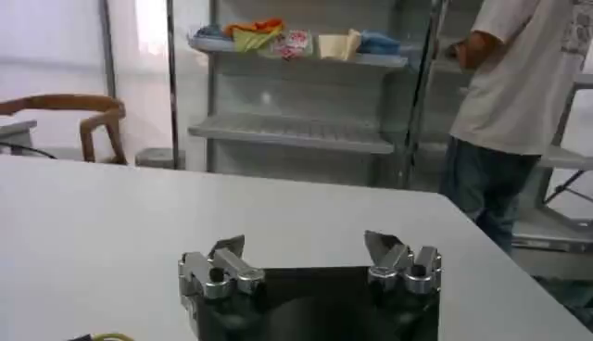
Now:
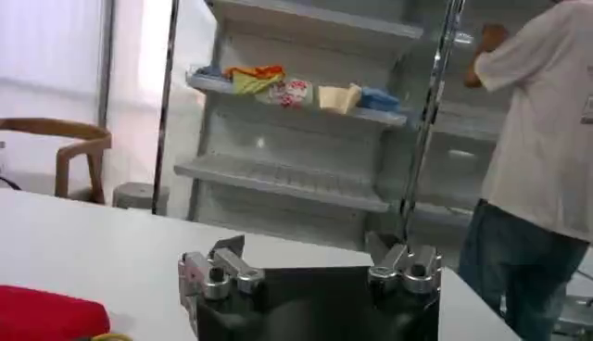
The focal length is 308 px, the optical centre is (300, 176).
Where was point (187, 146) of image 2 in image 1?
[198, 108]
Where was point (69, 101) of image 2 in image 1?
[77, 75]
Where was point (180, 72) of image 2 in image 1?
[181, 36]
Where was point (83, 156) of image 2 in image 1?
[103, 127]
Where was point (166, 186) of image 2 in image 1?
[182, 148]
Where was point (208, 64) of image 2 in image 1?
[208, 24]
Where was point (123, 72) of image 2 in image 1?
[124, 40]
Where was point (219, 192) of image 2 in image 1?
[232, 149]
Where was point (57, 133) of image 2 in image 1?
[74, 108]
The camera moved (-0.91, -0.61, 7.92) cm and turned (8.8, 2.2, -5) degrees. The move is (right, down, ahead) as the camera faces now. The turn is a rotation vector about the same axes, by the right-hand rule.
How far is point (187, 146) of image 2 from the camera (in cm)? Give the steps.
Match in image 1: (198, 108)
Lens distortion: small
With the camera's turn undone = (198, 108) rotated by (-8.8, -2.2, 5) degrees = (192, 147)
Disparity in x = 192 - 187 = 5 px, too small to triangulate
Depth by eye ≈ 138.2 cm
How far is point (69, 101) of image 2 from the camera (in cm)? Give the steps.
Match in image 1: (77, 75)
Lens distortion: small
With the camera's turn undone = (77, 75) rotated by (-8.8, -2.2, 5) degrees = (76, 104)
Disparity in x = 76 - 69 = 7 px, too small to triangulate
Depth by eye ≈ 182.6 cm
